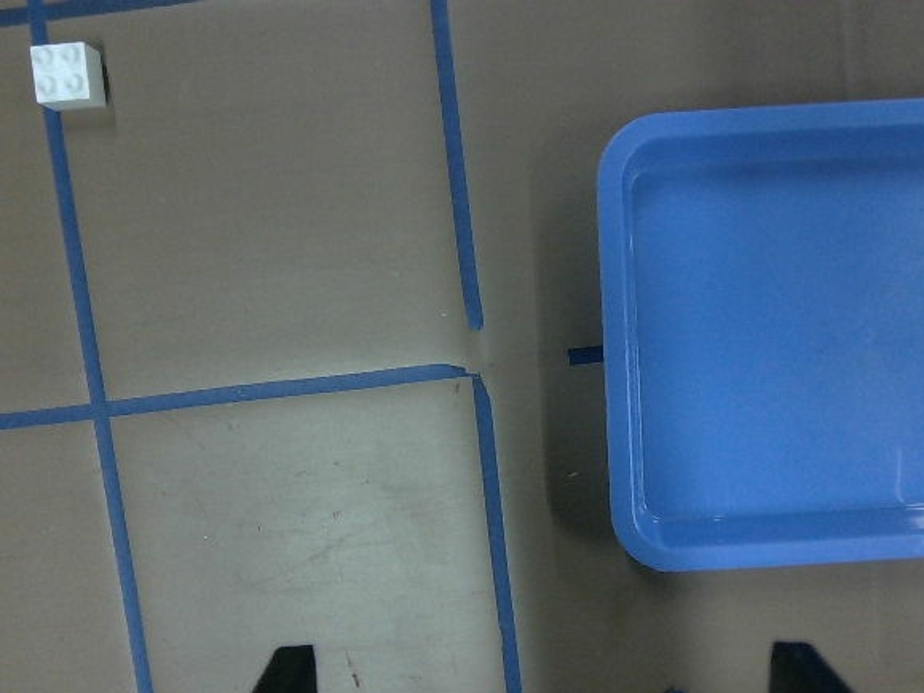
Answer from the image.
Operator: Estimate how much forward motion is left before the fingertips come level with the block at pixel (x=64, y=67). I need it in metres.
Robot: 0.290 metres
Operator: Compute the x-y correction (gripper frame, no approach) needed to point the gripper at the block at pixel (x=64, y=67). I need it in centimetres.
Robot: left 26.0 centimetres, up 21.0 centimetres
